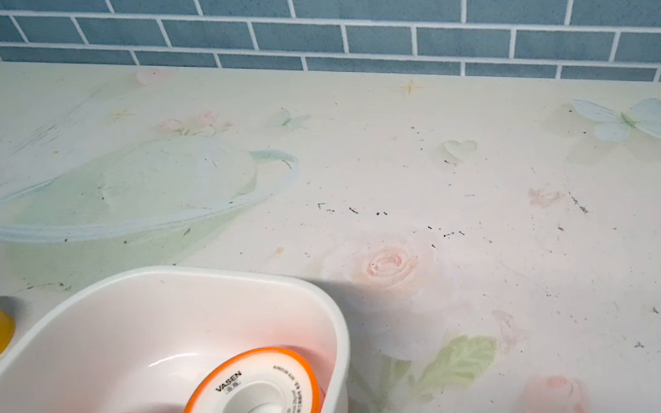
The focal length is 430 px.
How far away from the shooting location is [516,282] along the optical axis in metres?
0.293

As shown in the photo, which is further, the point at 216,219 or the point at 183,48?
the point at 183,48

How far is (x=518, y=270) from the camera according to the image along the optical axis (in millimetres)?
302

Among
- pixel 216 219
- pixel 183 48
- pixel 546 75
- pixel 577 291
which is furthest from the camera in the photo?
pixel 183 48

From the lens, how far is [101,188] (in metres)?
0.470

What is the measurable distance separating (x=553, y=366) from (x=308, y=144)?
31.7cm

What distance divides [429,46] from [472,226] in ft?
0.973

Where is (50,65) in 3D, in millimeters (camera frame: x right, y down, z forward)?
(-370, -182, 718)

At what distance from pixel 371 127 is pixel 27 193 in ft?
1.071

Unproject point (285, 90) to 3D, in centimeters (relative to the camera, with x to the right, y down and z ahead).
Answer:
(-4.7, -13.3, 56.6)

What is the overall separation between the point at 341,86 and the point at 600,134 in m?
0.312

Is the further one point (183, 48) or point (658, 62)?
point (183, 48)

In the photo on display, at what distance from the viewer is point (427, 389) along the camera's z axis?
0.832 ft

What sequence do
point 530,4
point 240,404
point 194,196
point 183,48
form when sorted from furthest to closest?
point 183,48
point 530,4
point 194,196
point 240,404

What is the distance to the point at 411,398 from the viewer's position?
25.2 cm

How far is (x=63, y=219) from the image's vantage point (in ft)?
1.455

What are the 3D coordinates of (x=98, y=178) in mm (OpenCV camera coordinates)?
(-213, -24, 486)

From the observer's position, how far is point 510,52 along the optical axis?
1.701 ft

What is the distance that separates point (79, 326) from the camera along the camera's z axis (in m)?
0.278

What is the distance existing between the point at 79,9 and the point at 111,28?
40mm

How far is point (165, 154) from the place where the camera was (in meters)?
0.500

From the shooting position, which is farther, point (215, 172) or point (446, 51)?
point (446, 51)

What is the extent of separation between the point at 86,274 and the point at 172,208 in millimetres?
79
